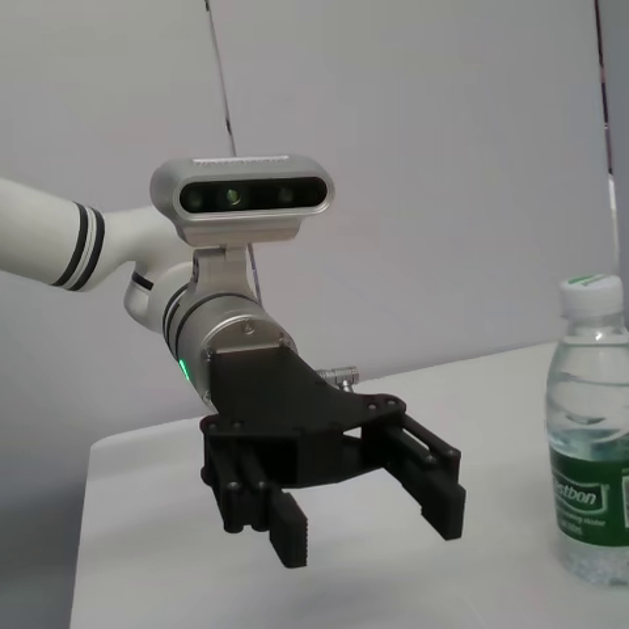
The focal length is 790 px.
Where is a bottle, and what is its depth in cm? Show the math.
Location: (590, 447)
Edges: (586, 277), (586, 581)
Apparent span = 581 - 277 = 304 px
Physical span ≈ 18.4 cm
Depth = focal length × physical span / apparent span = 790 × 18.4 / 304 = 47.8 cm
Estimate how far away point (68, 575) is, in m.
0.910
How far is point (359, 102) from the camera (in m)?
0.828
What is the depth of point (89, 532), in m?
0.652
